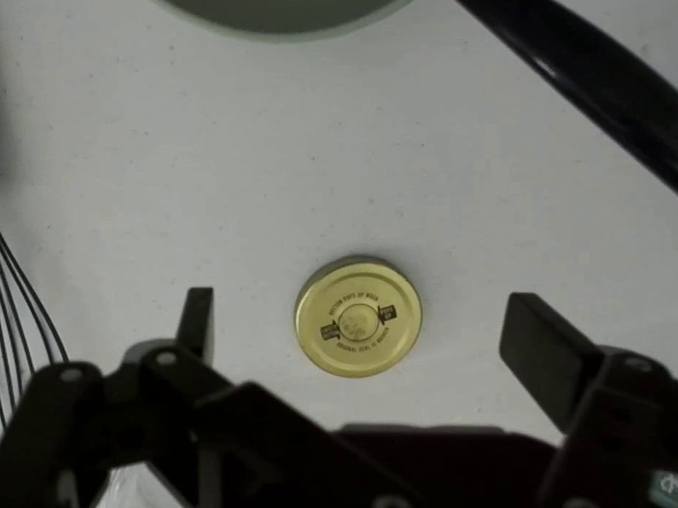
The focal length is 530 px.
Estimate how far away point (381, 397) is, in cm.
30.1
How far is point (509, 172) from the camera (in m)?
0.267
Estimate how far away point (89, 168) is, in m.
0.255
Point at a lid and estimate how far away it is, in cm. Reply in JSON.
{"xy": [359, 308], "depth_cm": 27.4}
